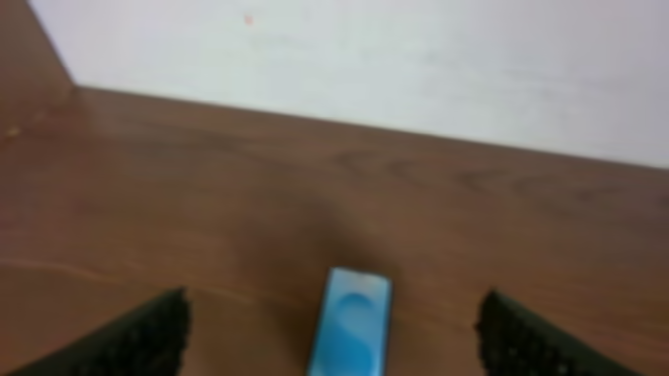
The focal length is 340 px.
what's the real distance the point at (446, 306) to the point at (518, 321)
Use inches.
Best guess: 14.0 inches.
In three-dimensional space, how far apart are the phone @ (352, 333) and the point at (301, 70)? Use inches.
Just about 16.0 inches.
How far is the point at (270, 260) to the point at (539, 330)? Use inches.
It's about 15.0 inches.
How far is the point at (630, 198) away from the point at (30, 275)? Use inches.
33.6 inches
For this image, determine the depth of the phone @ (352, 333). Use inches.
Depth: 14.3 inches.
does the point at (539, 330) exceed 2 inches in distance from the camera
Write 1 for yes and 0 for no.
1
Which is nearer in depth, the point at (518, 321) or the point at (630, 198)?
The point at (518, 321).
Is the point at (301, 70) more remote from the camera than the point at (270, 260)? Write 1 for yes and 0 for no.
1
